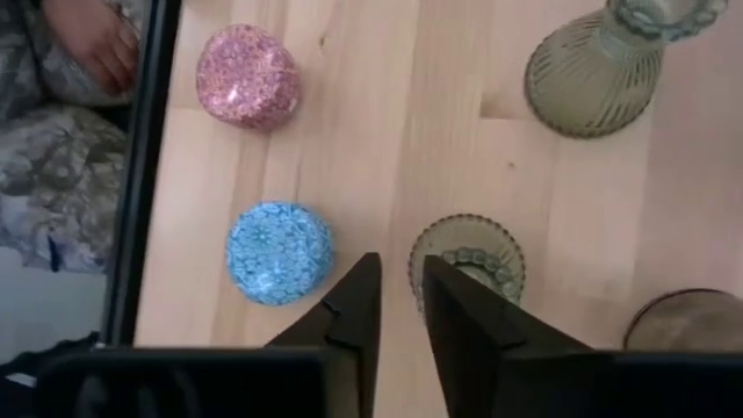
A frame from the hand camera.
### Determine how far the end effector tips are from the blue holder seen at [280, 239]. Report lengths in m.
about 0.127 m

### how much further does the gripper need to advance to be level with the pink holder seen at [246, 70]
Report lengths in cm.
about 15.0 cm

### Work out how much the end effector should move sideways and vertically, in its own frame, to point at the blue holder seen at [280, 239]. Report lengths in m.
left 0.063 m, down 0.038 m

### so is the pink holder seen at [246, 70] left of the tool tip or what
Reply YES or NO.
YES

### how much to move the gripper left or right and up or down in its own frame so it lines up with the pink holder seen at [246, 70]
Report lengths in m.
left 0.087 m, up 0.055 m

